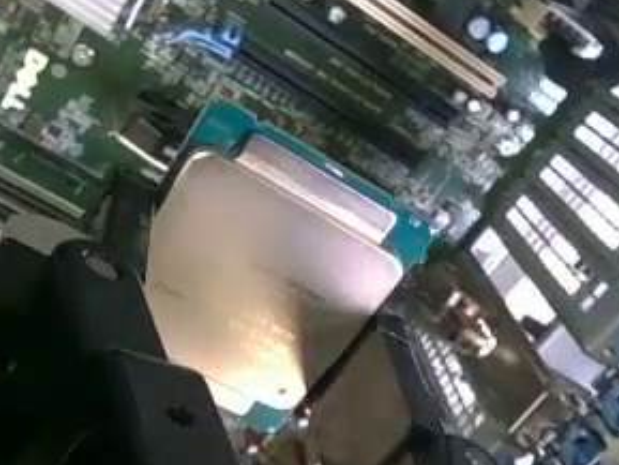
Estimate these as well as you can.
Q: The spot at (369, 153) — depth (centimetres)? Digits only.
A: 36.0
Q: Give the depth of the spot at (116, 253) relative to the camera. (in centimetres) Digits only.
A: 11.9
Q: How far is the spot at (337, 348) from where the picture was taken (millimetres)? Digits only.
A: 150
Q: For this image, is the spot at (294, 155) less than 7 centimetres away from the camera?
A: No.
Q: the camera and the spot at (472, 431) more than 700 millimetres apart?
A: No.
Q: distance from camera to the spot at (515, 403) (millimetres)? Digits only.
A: 299
